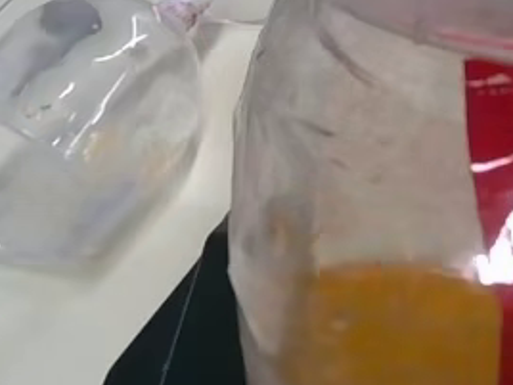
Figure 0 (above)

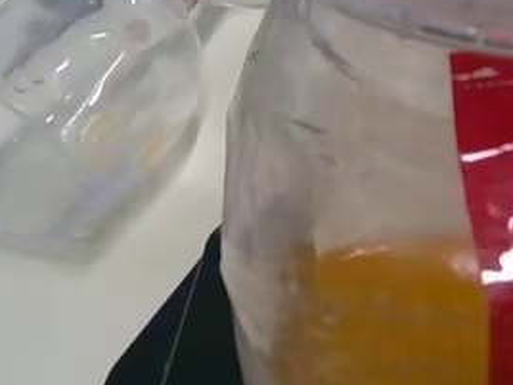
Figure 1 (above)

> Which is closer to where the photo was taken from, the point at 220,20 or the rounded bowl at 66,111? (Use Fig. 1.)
rounded bowl at 66,111
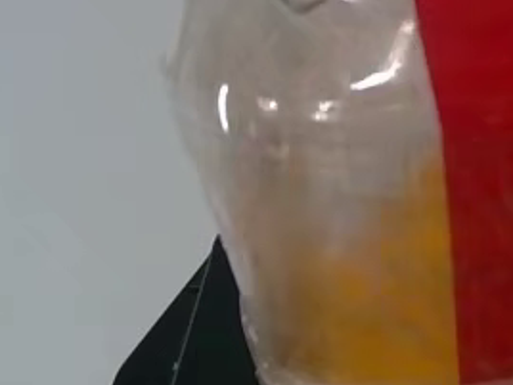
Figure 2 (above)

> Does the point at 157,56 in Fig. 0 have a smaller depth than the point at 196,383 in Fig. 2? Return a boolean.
False
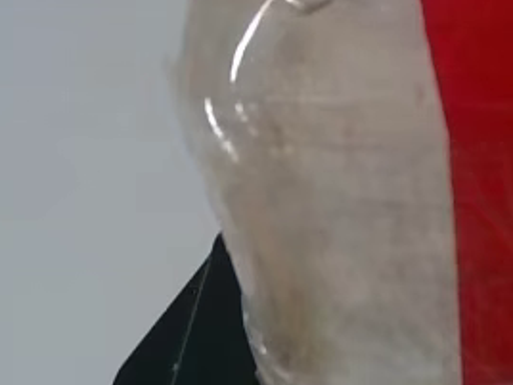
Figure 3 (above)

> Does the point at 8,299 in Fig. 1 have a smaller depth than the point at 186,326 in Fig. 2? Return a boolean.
False
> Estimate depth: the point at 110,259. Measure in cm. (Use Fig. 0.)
26.9
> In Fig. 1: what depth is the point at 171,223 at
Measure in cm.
26.3
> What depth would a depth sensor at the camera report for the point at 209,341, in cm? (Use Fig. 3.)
6.8
